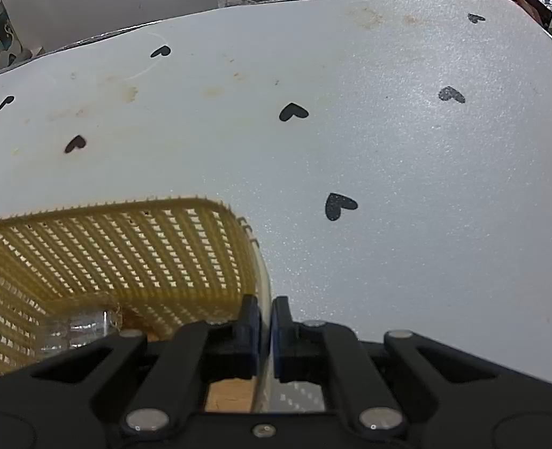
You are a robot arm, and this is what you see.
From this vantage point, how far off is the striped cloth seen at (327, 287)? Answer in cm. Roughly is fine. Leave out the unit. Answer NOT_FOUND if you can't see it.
NOT_FOUND

Measure the spot at pixel (123, 327) to the spot at pixel (531, 182), straight line. Answer in cm. Roughly is fine. Leave out the unit.
33

Tell me how far into the scene the spot at pixel (345, 302) sits, measured from the camera. Answer in cm. Roughly is fine. Leave out the unit.
25

